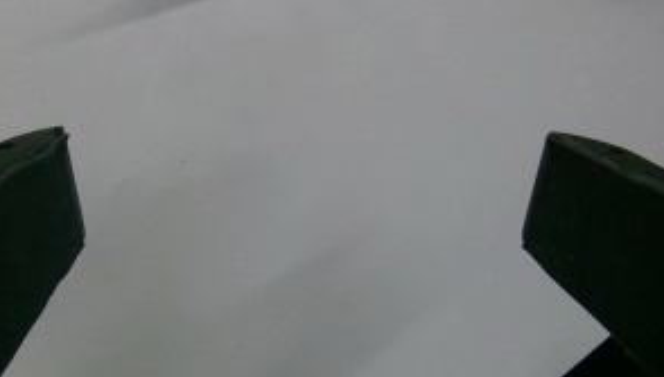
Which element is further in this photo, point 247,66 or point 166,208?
point 247,66

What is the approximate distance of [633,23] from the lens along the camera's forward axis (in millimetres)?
341

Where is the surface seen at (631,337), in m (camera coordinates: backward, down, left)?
(-0.079, 0.023, -0.045)

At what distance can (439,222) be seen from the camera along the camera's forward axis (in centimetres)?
21.9

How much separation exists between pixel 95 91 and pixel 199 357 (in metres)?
0.142

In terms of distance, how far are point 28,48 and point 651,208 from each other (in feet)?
0.885

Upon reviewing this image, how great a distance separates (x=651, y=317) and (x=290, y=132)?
17.8 cm

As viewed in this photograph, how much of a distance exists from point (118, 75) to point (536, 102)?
22.0cm

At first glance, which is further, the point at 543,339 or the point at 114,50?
the point at 114,50

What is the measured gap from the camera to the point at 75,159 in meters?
0.203

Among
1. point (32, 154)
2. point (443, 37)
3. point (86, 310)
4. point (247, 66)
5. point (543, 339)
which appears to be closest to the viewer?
point (32, 154)

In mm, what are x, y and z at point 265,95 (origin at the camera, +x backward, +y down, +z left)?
(-246, -47, 34)

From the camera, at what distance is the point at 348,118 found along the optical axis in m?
0.247

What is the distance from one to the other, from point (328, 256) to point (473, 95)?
0.429ft

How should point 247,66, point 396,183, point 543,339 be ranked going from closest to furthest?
point 543,339
point 396,183
point 247,66

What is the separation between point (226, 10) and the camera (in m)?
0.283

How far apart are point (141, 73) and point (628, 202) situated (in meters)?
0.223

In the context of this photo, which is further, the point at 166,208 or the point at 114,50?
the point at 114,50

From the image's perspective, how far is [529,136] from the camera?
0.261 metres

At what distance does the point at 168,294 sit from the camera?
6.92 inches

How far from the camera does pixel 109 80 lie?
23.4 centimetres

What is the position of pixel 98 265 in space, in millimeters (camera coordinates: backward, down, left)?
(-177, 29, 89)

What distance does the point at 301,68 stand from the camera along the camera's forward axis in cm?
26.3
